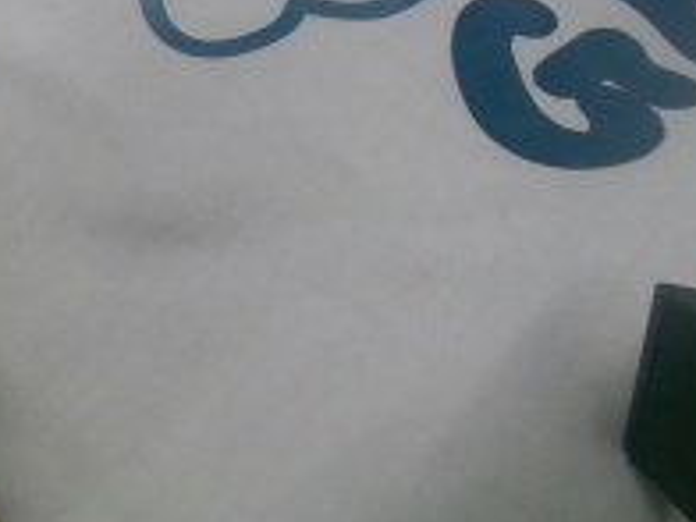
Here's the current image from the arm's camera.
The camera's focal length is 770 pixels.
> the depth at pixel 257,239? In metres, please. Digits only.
0.107
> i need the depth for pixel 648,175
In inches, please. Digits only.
5.1
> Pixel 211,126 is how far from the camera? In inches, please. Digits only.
4.6
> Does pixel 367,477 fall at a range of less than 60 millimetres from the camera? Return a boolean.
False
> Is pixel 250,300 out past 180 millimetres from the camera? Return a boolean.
False
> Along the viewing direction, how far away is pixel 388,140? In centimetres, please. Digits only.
12.3
